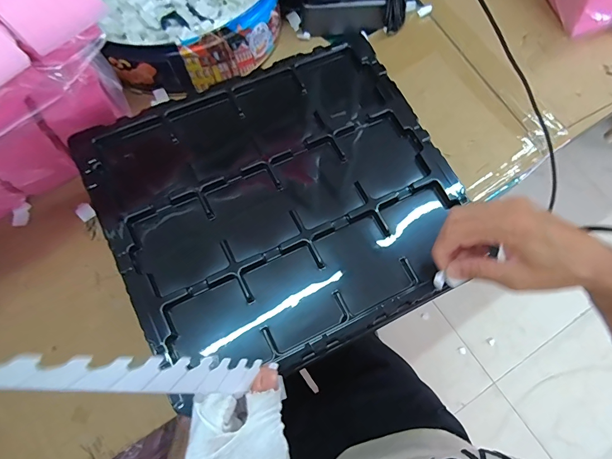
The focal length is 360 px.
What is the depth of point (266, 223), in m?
0.393
